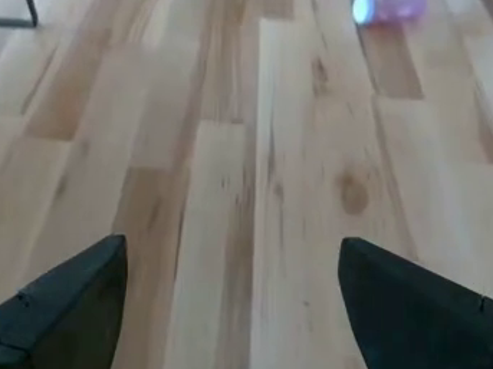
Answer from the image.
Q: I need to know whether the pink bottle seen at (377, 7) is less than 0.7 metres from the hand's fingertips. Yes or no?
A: Yes
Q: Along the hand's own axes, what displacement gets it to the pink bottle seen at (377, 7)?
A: 0.148 metres to the right, 0.058 metres up and 0.348 metres forward
